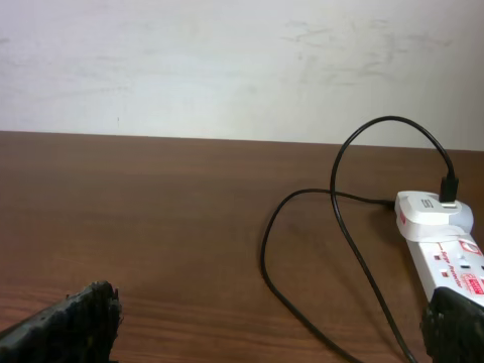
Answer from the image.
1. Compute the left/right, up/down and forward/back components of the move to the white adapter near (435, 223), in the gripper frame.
Right 6.3 inches, down 4.1 inches, forward 8.3 inches.
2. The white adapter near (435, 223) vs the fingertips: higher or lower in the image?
Higher.
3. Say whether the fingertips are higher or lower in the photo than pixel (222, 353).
Higher.
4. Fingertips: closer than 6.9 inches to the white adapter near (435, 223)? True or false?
False.
